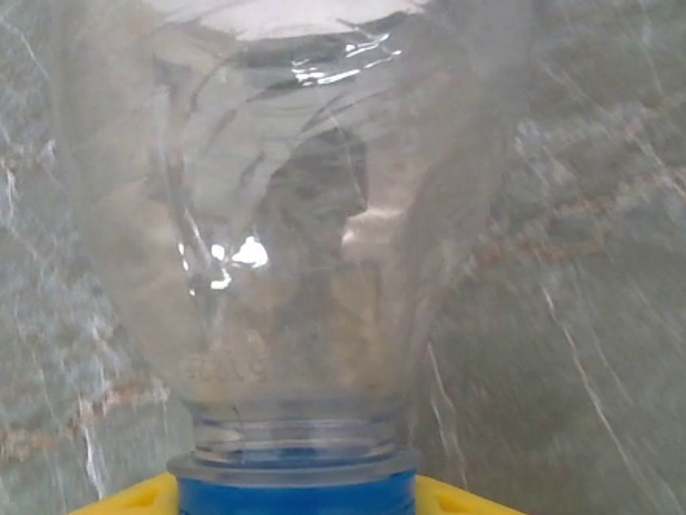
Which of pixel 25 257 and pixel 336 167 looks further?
pixel 25 257

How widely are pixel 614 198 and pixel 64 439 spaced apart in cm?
11.3

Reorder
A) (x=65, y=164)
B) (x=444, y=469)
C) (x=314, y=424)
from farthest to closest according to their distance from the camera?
1. (x=65, y=164)
2. (x=444, y=469)
3. (x=314, y=424)

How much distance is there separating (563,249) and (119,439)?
0.09 m

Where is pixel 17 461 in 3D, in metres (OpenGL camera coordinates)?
(-0.067, -0.042, -0.119)

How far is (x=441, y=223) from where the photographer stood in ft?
0.33

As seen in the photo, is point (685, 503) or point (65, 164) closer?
point (685, 503)

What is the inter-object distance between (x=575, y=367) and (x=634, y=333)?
0.01m

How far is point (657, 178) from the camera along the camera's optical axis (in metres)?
0.10

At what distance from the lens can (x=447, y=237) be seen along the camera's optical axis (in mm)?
103

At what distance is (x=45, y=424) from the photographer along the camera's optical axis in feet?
0.39

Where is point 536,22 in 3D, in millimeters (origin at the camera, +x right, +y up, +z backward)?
(36, 43, -115)

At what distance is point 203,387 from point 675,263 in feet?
0.25

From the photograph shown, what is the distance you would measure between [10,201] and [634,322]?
0.426ft

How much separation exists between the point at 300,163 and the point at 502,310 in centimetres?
4.5

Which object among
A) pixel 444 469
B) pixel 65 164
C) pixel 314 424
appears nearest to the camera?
pixel 314 424

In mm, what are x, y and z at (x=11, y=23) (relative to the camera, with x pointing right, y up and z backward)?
(-81, 57, -145)

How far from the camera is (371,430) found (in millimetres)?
75

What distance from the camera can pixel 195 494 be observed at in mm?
69

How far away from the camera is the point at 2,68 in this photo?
14.3 centimetres

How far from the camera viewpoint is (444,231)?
10.2 centimetres

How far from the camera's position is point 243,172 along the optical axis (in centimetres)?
8.4

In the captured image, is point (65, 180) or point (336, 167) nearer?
point (336, 167)
